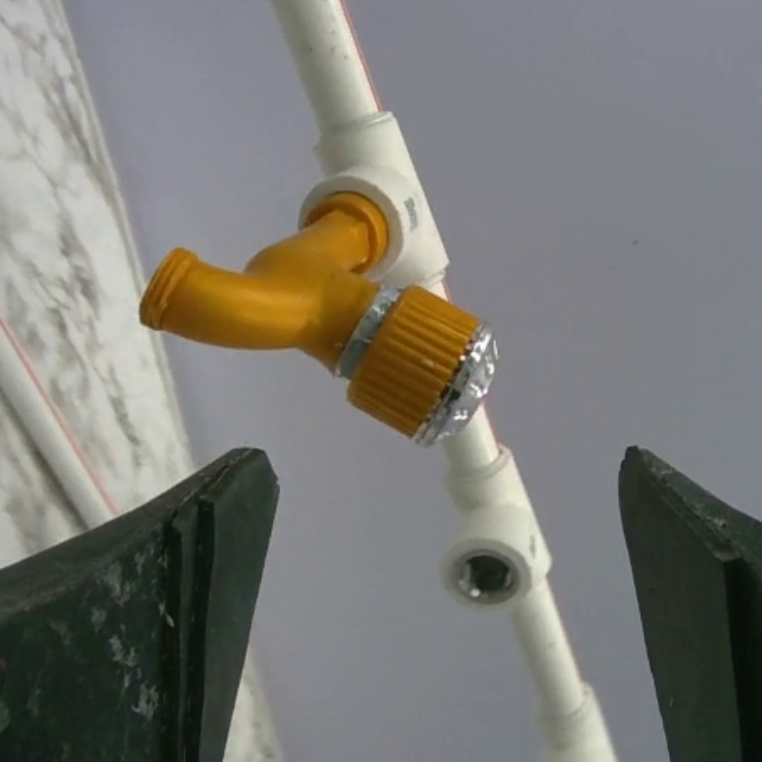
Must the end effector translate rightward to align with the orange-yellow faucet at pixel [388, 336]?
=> no
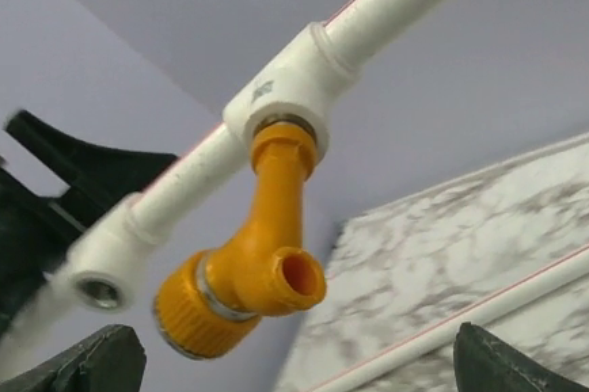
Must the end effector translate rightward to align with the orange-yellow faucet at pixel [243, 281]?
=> no
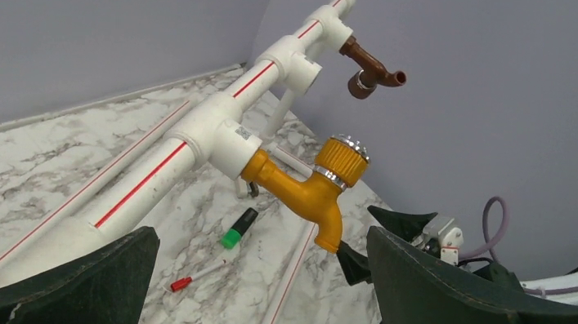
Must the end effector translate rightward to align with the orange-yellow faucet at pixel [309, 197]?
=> yes
